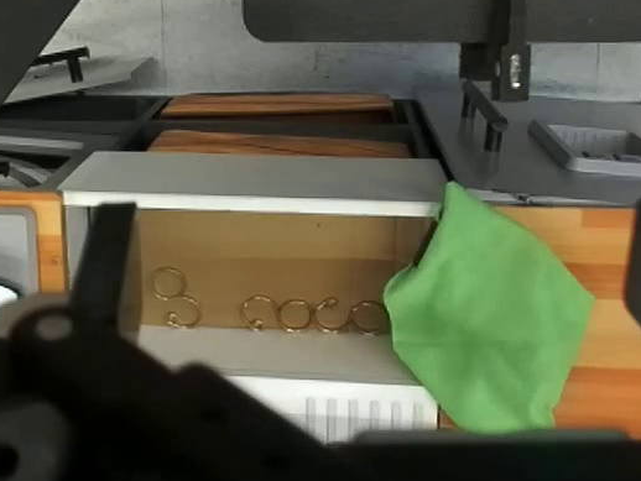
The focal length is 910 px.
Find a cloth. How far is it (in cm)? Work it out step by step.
Pixel: (490, 303)
Edges: (401, 270), (568, 372)
Span in pixels = sqrt((568 - 401)^2 + (372 - 270)^2) = 196 px
Real span ≈ 16.0 cm
Depth = focal length * real span / span in pixels = 910 * 16.0 / 196 = 74.3 cm
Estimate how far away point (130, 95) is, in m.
1.372
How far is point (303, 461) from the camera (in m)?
0.083
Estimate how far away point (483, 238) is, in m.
0.738
